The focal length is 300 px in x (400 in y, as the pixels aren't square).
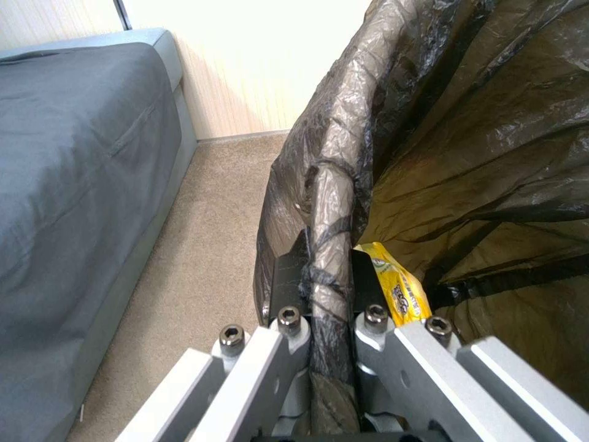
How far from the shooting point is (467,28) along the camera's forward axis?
0.155 meters

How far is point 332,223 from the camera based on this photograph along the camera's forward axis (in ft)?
0.352

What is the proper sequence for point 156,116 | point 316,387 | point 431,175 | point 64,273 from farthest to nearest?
point 156,116 → point 64,273 → point 431,175 → point 316,387

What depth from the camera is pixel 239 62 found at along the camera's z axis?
88.3 cm

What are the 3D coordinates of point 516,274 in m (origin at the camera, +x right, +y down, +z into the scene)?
(0.185, 0.032, 0.246)

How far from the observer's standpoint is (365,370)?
0.315 ft

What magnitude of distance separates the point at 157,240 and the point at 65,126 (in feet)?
1.042

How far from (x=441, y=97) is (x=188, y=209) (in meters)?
0.759

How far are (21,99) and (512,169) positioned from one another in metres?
0.829

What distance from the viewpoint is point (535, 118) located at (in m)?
0.188

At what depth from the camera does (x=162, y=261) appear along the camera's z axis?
2.412ft

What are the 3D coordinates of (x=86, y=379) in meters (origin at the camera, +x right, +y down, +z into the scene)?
(-0.385, 0.217, 0.550)

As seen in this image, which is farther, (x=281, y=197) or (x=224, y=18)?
(x=224, y=18)

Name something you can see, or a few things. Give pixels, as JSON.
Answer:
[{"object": "yellow snack wrapper", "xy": [399, 288]}]

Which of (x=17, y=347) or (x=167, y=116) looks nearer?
(x=17, y=347)

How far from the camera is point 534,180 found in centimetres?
20.9

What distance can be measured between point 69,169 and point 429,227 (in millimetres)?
531

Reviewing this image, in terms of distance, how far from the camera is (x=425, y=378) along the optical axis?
0.243 feet
